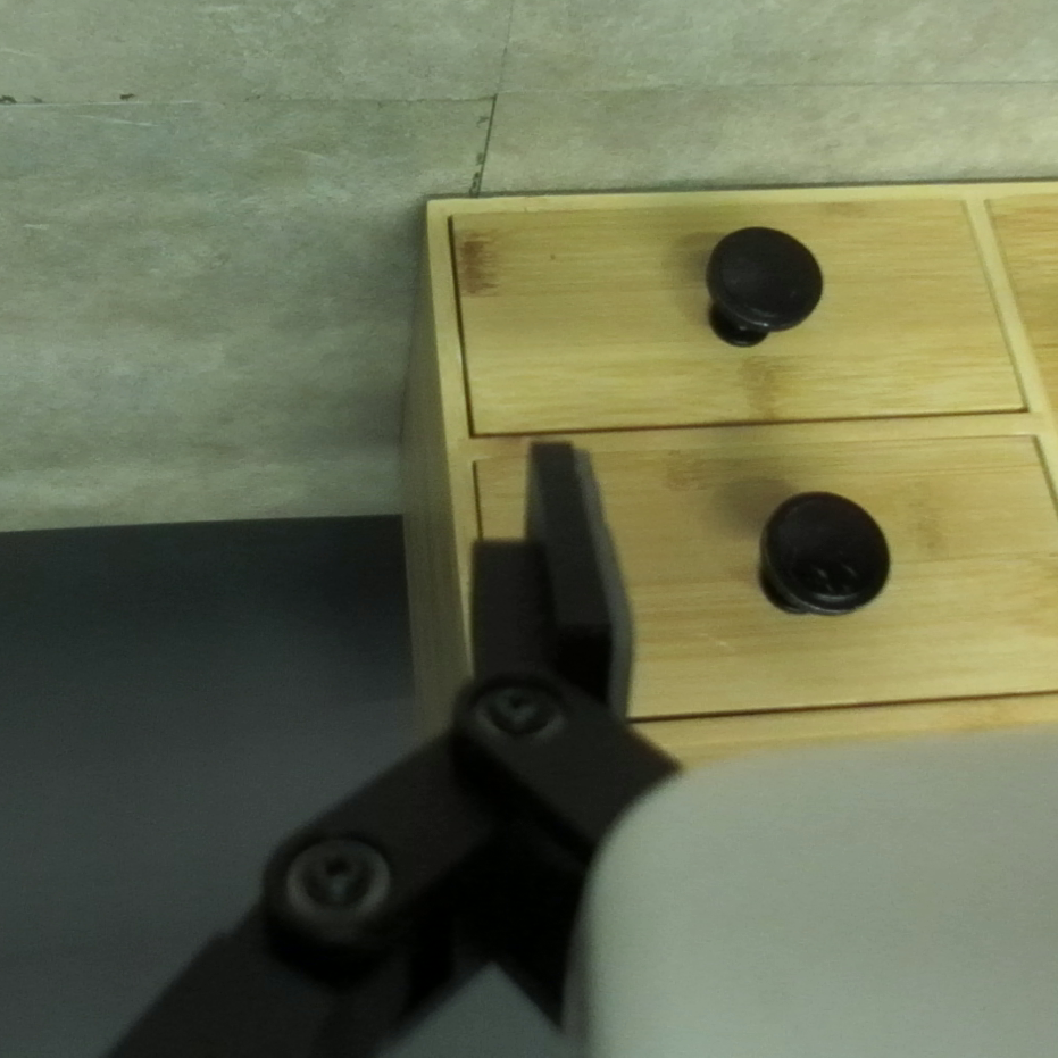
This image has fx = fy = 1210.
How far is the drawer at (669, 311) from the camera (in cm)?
34.7
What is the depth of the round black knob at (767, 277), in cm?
33.8
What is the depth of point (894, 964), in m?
0.067
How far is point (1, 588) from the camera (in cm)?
58.9
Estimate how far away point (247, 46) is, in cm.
29.2
